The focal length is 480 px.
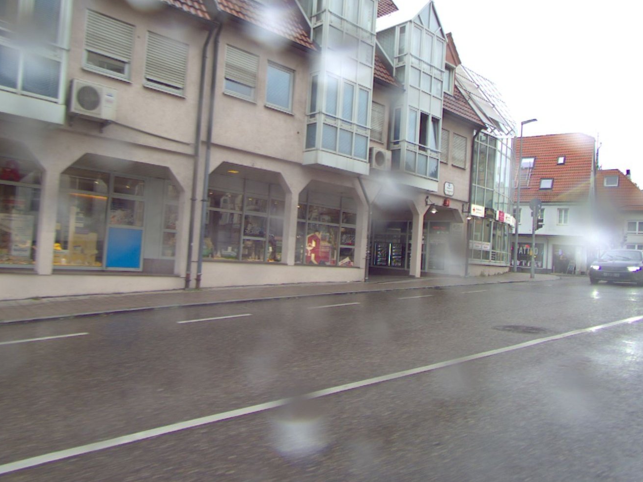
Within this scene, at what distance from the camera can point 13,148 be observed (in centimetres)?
1033

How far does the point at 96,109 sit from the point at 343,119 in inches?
297

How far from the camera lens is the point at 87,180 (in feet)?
47.4

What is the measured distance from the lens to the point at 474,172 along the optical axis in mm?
22040

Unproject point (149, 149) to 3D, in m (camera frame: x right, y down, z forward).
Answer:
(-4.02, -2.05, 10.88)

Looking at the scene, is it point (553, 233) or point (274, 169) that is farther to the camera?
point (553, 233)

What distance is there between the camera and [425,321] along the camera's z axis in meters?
8.48

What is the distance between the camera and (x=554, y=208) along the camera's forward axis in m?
42.8

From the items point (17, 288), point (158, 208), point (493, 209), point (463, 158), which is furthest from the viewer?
point (493, 209)

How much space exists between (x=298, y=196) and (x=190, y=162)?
245 inches

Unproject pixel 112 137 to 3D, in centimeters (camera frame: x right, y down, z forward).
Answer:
(-463, -221, 1021)

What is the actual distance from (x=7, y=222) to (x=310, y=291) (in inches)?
300

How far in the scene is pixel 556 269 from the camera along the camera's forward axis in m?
42.4

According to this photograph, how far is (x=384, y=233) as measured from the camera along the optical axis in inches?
1137

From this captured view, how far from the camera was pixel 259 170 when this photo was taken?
1406 centimetres

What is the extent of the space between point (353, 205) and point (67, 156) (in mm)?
11970

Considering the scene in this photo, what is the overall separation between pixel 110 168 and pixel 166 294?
4126 millimetres

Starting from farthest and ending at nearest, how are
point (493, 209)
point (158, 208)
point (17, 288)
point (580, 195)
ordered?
point (580, 195)
point (493, 209)
point (158, 208)
point (17, 288)

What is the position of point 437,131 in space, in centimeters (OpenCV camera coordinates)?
(420, -387, 1829)

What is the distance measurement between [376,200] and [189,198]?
10.6m

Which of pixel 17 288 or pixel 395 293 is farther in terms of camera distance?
pixel 395 293

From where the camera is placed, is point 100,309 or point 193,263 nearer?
point 100,309

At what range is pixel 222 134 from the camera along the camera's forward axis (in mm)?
12200
